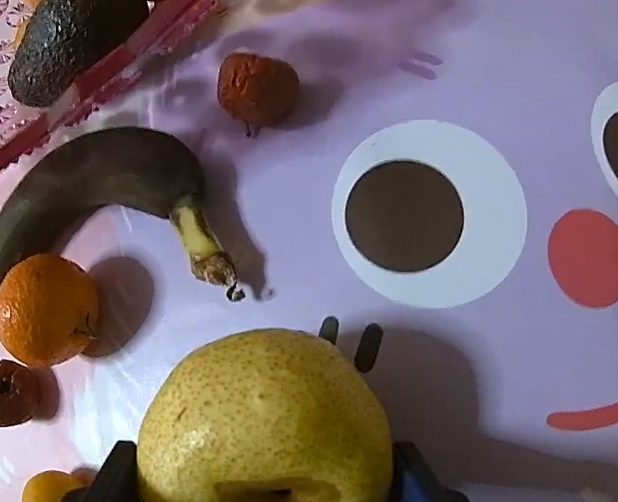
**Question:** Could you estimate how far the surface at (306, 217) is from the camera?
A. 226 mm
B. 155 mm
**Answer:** B. 155 mm

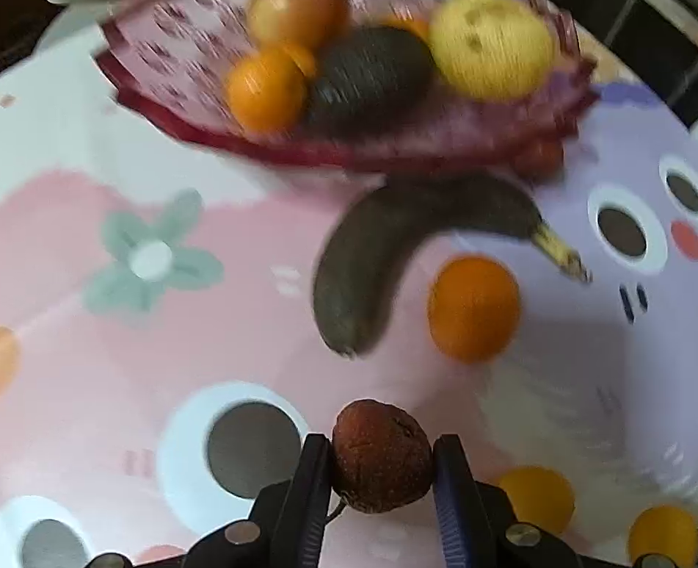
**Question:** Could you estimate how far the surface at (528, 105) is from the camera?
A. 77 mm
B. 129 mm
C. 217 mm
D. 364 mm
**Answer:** C. 217 mm

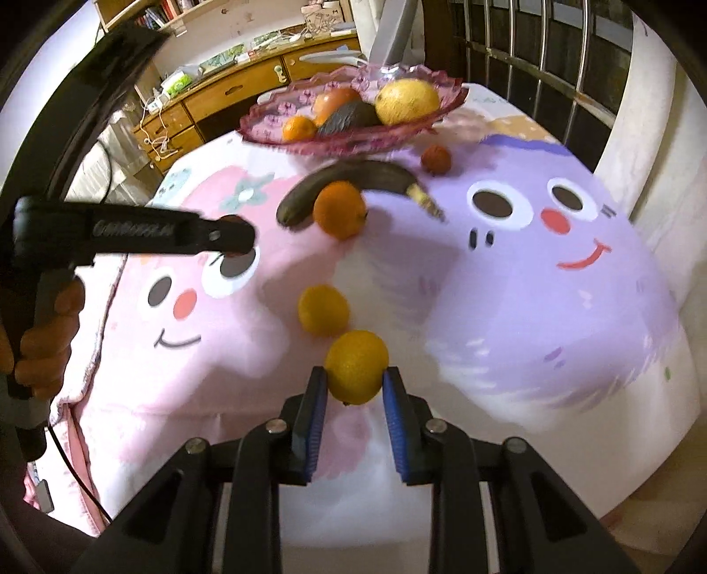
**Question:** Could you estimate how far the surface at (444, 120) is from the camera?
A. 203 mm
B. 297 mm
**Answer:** B. 297 mm

